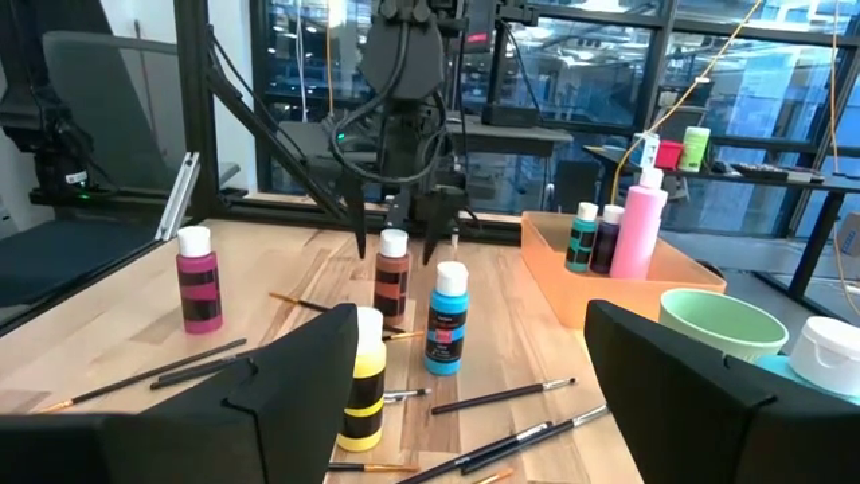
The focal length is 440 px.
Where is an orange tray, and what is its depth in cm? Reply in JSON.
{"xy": [569, 288], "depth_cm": 47.2}
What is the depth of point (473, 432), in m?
0.330
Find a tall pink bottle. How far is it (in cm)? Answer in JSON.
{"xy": [647, 195], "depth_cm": 57.2}
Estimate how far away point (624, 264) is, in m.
0.612
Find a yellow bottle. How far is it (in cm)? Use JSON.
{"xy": [359, 434], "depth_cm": 29.7}
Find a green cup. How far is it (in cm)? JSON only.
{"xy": [706, 315], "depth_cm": 35.1}
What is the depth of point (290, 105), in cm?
328.5
